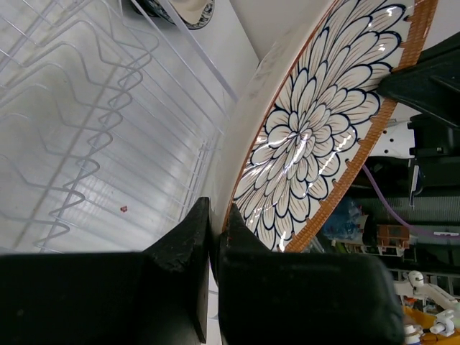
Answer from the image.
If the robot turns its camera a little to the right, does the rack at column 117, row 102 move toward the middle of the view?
No
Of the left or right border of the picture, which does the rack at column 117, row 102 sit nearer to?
Left
